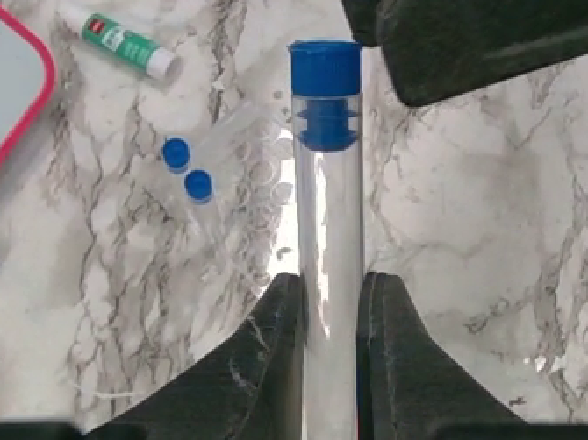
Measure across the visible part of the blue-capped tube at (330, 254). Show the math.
True span ≈ 1.1 cm
Endpoints: (300, 255), (362, 253)
Apparent span = sqrt((362 - 300)^2 + (255 - 253)^2) = 62 px
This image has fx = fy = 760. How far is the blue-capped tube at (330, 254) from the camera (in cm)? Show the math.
Depth = focal length * true span / apparent span = 760 * 1.1 / 62 = 13.5 cm
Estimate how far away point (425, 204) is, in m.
0.456
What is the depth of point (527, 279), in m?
0.443
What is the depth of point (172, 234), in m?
0.435
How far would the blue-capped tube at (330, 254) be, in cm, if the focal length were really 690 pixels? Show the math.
Depth = focal length * true span / apparent span = 690 * 1.1 / 62 = 12.2 cm
